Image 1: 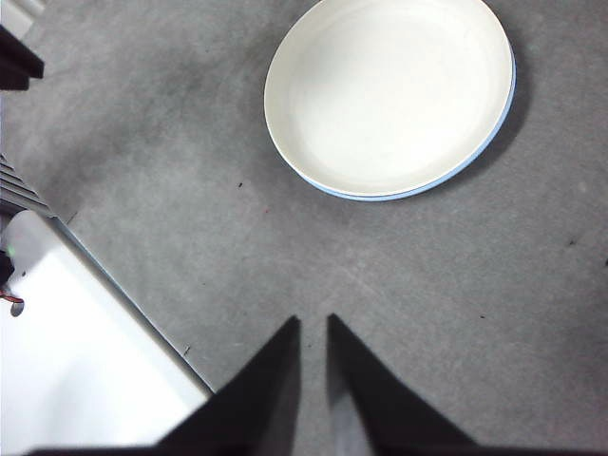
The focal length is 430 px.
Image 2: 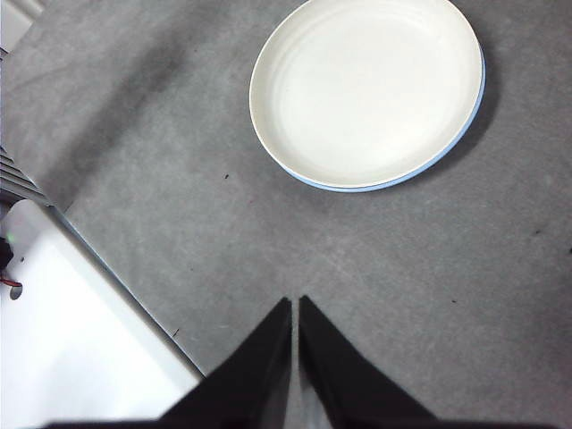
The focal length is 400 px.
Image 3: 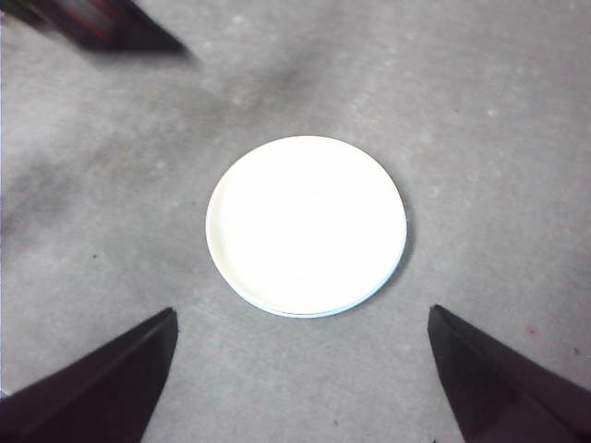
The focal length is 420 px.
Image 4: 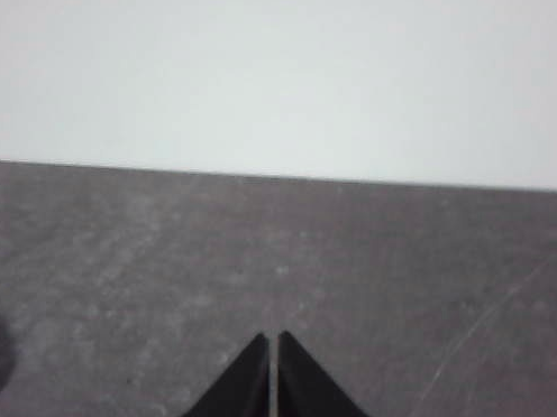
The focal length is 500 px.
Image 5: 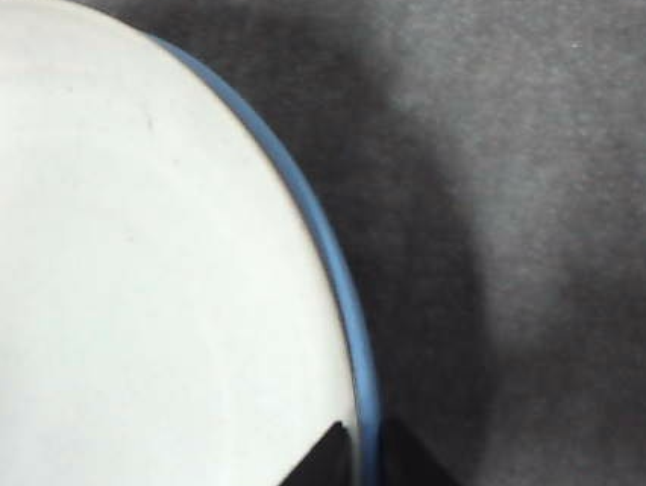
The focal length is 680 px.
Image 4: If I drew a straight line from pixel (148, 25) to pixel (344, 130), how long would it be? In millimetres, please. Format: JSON {"value_mm": 294}
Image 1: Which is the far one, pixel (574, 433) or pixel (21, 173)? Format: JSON {"value": "pixel (21, 173)"}
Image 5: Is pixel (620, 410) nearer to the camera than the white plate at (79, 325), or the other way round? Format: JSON {"value": "pixel (620, 410)"}
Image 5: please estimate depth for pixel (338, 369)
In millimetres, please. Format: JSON {"value_mm": 133}
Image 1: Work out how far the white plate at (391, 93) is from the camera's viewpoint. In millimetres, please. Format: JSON {"value_mm": 376}
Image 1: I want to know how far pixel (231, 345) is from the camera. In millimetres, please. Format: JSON {"value_mm": 363}
